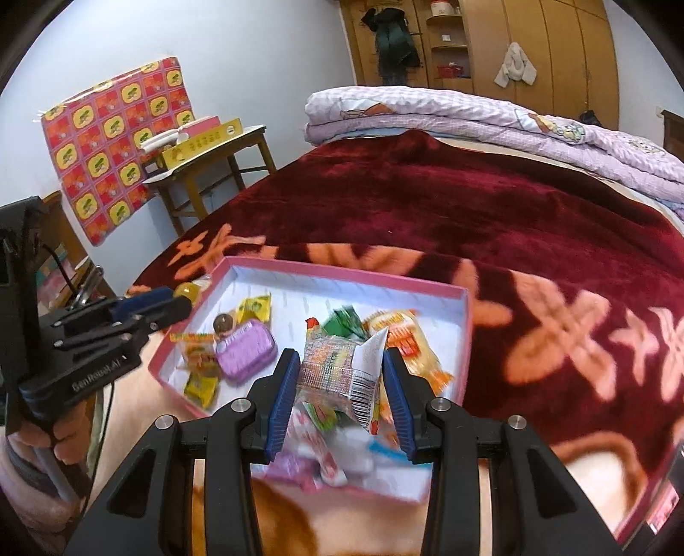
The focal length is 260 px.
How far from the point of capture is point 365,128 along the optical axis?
0.872 metres

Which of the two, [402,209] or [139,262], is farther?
[139,262]

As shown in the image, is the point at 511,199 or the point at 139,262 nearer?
the point at 511,199

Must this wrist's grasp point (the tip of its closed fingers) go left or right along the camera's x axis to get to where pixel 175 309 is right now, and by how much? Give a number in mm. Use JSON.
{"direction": "left", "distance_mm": 122}

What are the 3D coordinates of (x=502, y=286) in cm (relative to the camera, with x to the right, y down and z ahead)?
(15.9, -0.1, 22.7)

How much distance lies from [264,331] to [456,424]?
0.201 meters

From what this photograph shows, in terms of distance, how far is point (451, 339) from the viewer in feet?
0.697

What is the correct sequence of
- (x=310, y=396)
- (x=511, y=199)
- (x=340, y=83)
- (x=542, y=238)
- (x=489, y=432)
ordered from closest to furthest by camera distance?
(x=489, y=432) → (x=310, y=396) → (x=542, y=238) → (x=511, y=199) → (x=340, y=83)

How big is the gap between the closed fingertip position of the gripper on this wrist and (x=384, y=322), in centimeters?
8.7

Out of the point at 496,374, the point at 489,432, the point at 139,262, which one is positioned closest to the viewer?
the point at 489,432

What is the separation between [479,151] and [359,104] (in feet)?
1.629

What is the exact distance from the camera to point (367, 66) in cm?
241.0

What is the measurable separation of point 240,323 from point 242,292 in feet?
0.208

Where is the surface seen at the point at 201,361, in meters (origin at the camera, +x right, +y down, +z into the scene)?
(-0.134, 0.070, 0.217)

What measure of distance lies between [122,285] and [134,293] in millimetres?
995

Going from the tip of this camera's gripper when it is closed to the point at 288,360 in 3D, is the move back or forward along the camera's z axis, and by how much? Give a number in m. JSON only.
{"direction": "back", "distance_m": 0.020}

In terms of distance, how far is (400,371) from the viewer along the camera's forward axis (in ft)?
0.319

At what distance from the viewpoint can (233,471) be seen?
0.163ft

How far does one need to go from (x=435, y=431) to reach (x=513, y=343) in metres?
0.177

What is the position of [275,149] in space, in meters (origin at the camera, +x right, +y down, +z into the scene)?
(-0.543, -1.113, 1.862)

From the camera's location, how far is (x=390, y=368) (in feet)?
0.330

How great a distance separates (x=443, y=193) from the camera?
416 millimetres

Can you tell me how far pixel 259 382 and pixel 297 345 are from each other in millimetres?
150

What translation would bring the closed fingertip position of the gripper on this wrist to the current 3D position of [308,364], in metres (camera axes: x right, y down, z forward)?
(-0.017, -0.002, -0.013)

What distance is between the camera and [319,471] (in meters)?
0.117

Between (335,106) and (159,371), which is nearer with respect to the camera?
(159,371)

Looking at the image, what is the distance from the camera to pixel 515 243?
0.957ft
